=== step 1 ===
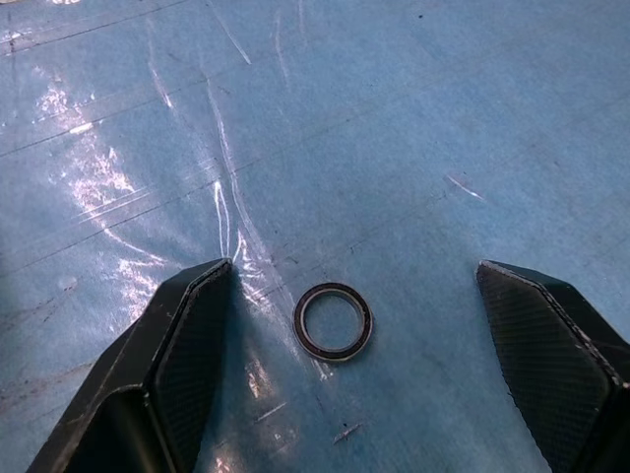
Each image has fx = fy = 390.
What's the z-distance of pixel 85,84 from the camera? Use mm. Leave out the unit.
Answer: 127
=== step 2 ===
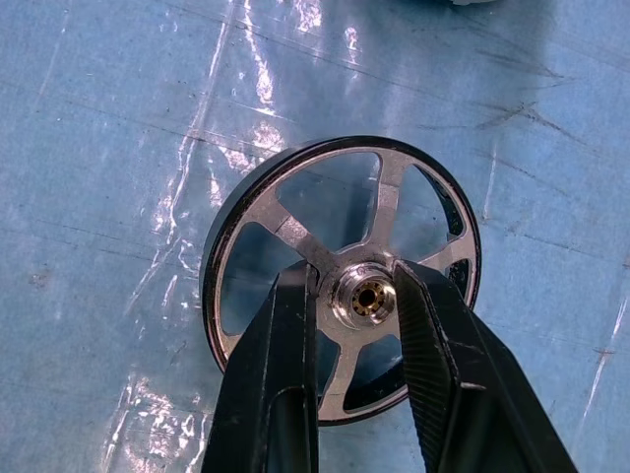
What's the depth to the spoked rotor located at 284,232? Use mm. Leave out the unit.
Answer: 95
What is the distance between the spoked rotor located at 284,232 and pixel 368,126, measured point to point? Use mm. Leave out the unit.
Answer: 55
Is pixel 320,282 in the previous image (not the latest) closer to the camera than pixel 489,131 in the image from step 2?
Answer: yes
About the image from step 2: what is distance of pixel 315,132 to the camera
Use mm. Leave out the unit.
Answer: 124
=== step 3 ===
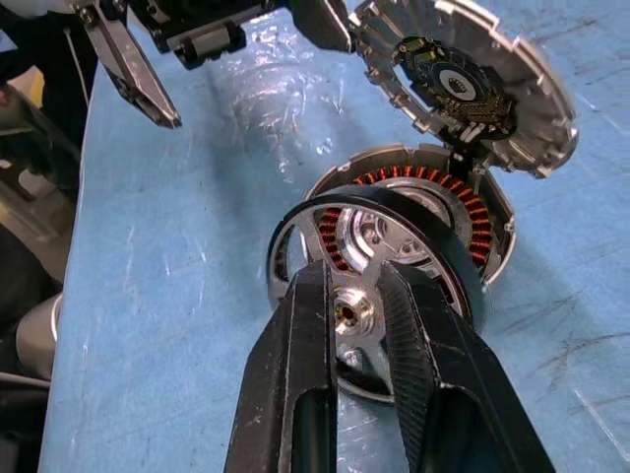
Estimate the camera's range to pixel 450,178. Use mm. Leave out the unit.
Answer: 166
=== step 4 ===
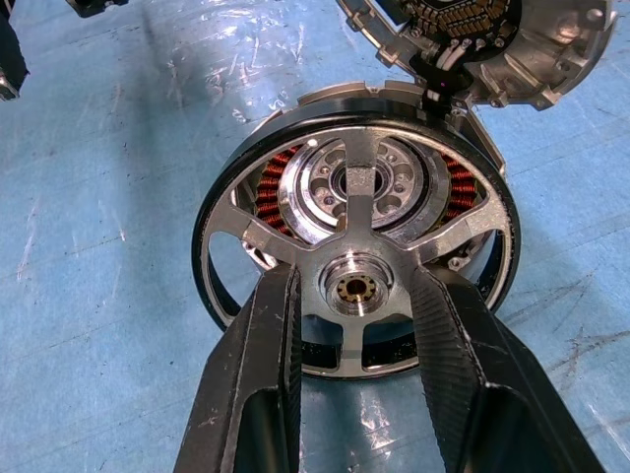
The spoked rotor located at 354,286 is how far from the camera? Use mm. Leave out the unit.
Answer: 104
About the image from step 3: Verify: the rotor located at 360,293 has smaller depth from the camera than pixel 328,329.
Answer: no
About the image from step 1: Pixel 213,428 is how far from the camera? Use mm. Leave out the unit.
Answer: 88
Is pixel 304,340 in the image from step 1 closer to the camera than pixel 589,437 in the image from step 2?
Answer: yes
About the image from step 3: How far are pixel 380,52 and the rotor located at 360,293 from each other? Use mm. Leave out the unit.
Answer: 91
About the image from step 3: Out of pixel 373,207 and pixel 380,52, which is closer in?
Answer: pixel 373,207
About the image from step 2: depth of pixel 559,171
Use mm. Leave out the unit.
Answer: 147
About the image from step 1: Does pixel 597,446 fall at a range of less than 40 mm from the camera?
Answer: no
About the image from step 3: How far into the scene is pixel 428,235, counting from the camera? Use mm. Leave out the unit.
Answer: 105
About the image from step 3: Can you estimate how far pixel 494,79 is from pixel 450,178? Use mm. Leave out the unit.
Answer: 55
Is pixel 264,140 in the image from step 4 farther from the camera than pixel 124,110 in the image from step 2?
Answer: no
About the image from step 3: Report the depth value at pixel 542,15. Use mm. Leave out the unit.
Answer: 295
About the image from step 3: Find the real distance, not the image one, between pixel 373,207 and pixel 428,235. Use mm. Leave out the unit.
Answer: 18
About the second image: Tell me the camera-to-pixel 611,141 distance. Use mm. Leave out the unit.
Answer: 153
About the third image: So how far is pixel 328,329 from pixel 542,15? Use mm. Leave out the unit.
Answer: 342
